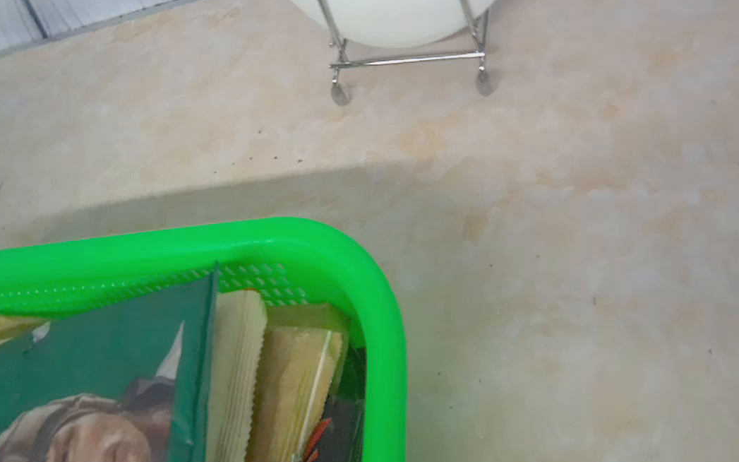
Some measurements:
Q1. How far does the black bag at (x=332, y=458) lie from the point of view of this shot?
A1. 206 millimetres

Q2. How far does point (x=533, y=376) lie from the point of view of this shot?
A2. 254 millimetres

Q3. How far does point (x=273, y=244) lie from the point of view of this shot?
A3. 232 millimetres

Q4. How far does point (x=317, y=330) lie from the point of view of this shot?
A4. 231 millimetres

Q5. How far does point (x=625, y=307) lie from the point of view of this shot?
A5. 248 millimetres

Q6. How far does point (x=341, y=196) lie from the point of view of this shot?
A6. 339 millimetres

